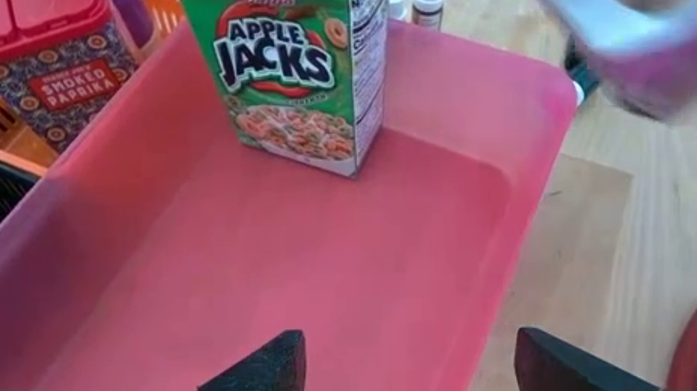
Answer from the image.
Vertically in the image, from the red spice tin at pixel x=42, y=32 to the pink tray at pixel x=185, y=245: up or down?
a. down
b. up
a
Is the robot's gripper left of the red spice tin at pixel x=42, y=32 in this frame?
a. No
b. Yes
a
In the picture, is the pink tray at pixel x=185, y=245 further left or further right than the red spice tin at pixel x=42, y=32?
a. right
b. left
a
